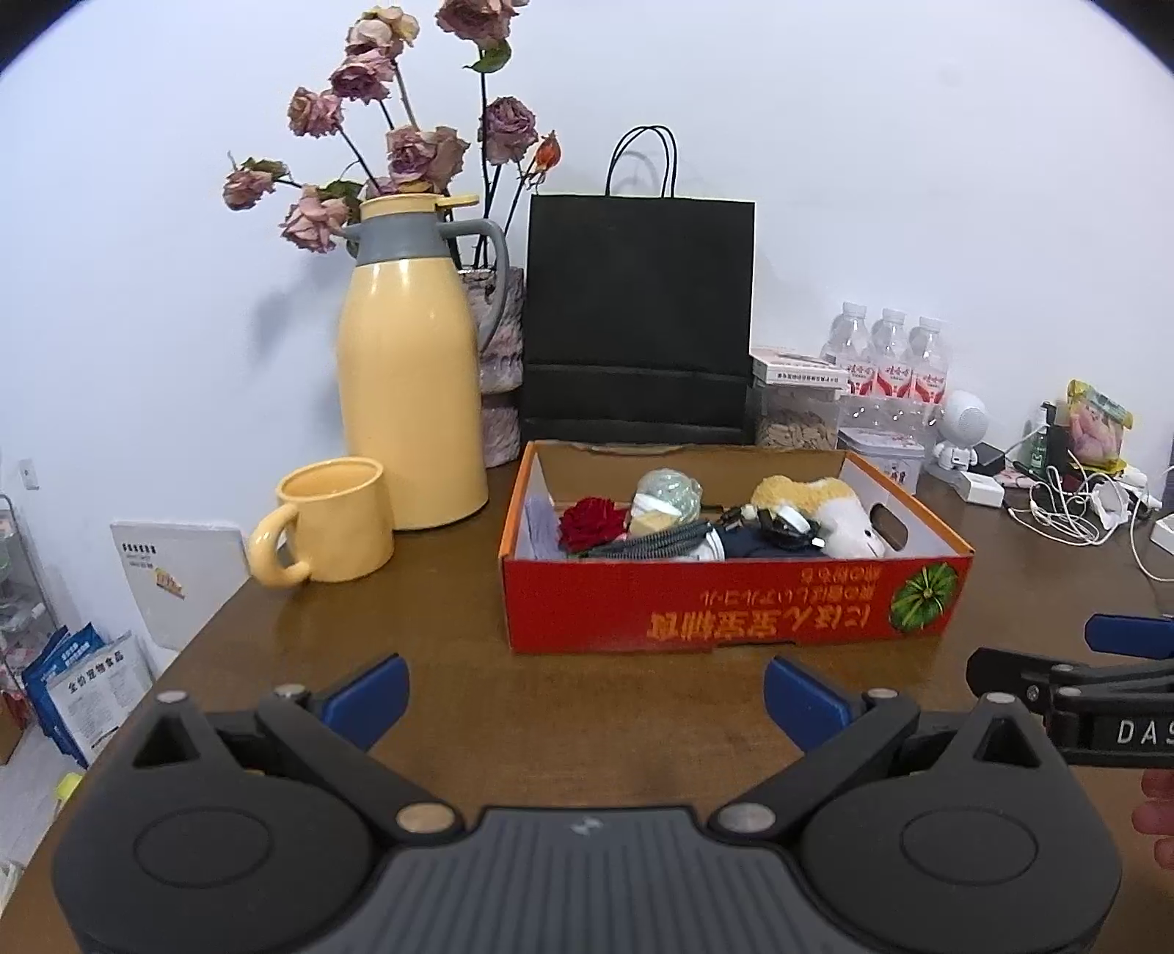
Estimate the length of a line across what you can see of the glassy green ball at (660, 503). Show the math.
Real size ≈ 5.7 cm
Endpoints: (633, 501), (701, 507)
Apparent size = √((701 - 633)² + (507 - 501)²) = 68 px
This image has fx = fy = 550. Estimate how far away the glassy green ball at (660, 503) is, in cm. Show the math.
Depth = focal length · real size / apparent size = 550 · 5.7 / 68 = 46.1 cm
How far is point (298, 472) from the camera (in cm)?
43.3
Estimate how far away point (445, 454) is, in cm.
48.7
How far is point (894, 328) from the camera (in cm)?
62.2
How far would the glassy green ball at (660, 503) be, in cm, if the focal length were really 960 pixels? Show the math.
Depth = focal length · real size / apparent size = 960 · 5.7 / 68 = 80.5 cm
